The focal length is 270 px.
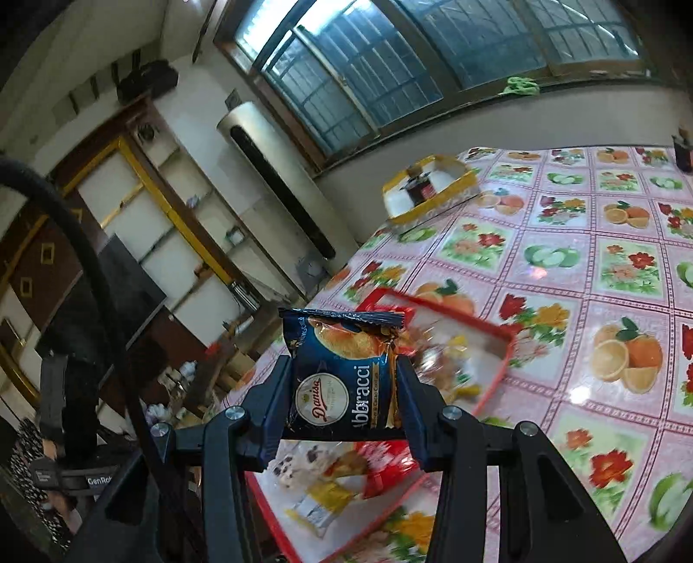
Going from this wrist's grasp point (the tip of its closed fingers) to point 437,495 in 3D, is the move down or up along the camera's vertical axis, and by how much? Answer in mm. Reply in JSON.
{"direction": "down", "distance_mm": 126}

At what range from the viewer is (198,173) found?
5.473 feet

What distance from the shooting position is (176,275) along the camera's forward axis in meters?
1.726

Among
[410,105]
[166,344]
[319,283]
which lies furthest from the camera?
[319,283]

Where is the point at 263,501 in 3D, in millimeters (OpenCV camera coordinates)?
(-85, 221, 211)

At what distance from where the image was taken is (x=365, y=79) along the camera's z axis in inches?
51.73

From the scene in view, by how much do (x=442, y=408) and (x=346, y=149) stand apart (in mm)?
2025

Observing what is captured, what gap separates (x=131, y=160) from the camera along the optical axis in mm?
1332

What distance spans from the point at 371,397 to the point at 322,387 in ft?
0.068

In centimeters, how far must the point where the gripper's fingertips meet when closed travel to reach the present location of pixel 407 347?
13.0

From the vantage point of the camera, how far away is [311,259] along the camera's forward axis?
2387 mm

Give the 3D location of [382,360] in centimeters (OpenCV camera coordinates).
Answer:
(1.6, 2.8, 11.0)

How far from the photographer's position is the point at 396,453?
16.8 centimetres

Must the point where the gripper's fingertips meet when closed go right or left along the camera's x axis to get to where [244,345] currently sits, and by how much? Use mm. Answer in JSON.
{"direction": "left", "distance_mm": 533}

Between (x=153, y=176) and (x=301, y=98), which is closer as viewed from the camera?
(x=153, y=176)

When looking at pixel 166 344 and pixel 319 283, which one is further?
pixel 319 283

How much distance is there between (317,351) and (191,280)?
2051 mm

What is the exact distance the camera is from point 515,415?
0.174 metres

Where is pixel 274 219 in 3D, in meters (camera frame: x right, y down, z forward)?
(-0.583, -0.624, 2.150)

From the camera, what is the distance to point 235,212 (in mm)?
1851

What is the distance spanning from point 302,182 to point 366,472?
195.3 centimetres

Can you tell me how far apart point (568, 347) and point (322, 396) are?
23.1 cm

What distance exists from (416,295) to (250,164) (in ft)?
6.166

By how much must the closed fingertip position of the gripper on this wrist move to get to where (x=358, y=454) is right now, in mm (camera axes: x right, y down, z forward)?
(10, 82, 43)

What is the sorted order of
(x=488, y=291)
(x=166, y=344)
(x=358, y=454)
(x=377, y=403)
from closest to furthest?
(x=377, y=403), (x=358, y=454), (x=488, y=291), (x=166, y=344)

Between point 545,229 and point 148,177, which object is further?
point 148,177

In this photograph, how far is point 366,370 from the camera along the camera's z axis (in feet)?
0.353
